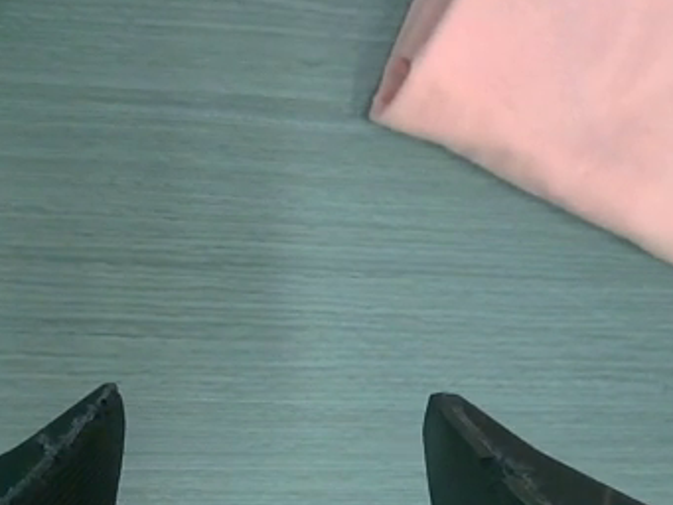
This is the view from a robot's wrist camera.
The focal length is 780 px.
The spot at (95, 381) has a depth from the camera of 31 cm.
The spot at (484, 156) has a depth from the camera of 32 cm.
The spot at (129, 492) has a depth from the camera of 32 cm.
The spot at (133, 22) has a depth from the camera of 31 cm.
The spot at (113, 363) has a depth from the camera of 32 cm.
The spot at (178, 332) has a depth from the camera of 32 cm.
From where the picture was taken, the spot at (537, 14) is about 32 cm away.
